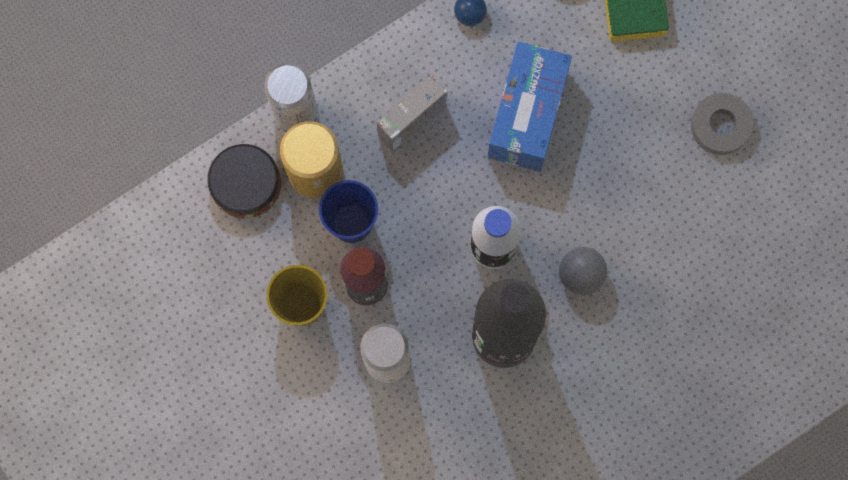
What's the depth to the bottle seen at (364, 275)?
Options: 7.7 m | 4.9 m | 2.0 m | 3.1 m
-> 2.0 m
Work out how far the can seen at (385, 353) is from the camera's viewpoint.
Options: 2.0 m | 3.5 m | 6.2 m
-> 2.0 m
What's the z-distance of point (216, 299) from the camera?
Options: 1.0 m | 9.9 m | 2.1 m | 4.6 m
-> 2.1 m
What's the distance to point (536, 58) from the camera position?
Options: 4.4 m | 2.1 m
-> 2.1 m
